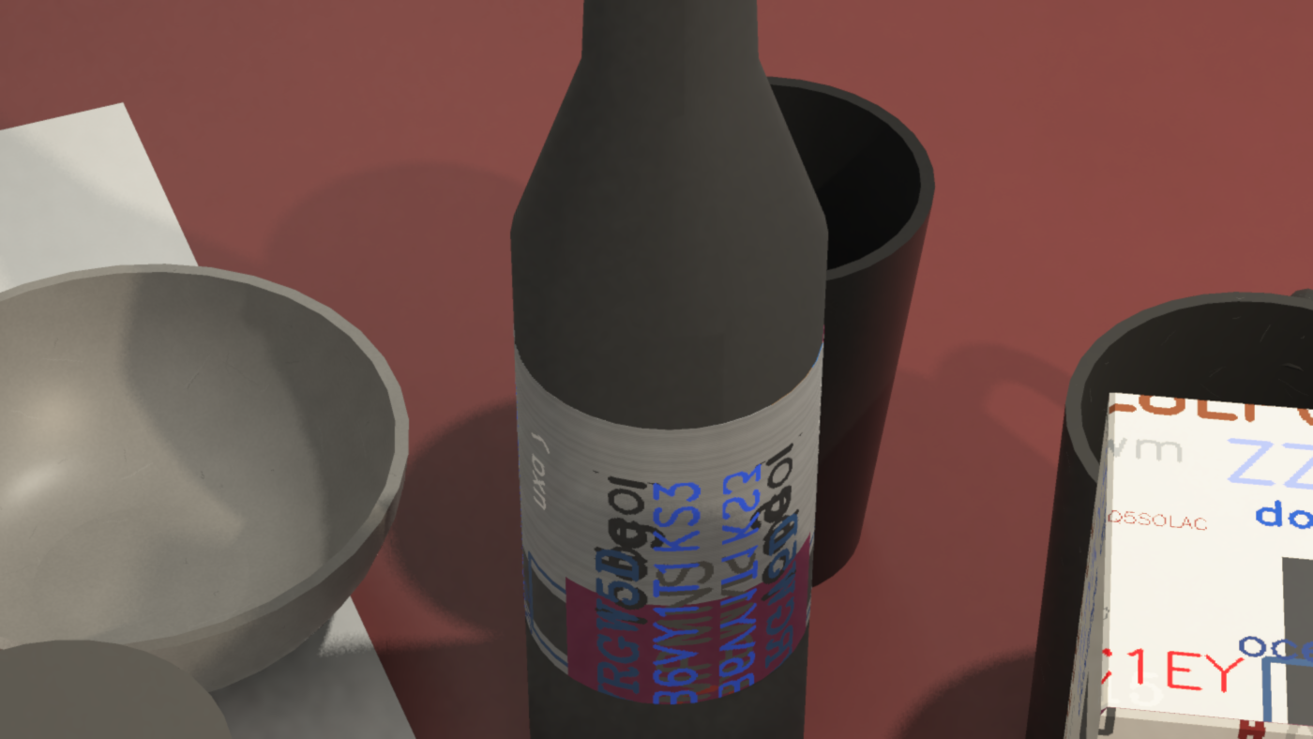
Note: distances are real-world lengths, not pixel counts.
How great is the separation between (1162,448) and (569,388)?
0.17 m

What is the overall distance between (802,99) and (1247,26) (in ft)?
0.78

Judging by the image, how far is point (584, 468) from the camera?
1.910 ft

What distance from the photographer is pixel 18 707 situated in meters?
0.25

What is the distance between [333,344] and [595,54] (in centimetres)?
17.9

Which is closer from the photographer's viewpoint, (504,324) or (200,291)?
(200,291)

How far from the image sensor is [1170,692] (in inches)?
15.29

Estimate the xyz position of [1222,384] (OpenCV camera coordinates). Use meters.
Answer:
(0.118, 0.003, 0.635)

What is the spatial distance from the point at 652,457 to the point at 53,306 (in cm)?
19.7

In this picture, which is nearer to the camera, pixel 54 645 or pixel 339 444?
pixel 54 645

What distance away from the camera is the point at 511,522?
716 mm

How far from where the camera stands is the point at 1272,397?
636 millimetres

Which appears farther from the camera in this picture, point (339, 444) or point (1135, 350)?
point (339, 444)

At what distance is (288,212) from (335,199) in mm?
13

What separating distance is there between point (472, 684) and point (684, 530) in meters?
0.11

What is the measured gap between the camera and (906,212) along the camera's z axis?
2.172ft

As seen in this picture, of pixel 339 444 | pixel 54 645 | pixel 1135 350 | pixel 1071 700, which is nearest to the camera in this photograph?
pixel 54 645

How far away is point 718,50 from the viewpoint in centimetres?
53.3

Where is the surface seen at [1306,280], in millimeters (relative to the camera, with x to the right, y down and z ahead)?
(167, -23, 783)

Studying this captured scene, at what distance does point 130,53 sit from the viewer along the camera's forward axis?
2.814ft

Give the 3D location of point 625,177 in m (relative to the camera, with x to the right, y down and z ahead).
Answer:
(-0.006, -0.034, 0.545)

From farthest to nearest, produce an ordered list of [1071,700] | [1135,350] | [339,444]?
[339,444] > [1135,350] > [1071,700]

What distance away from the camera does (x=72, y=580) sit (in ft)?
2.27
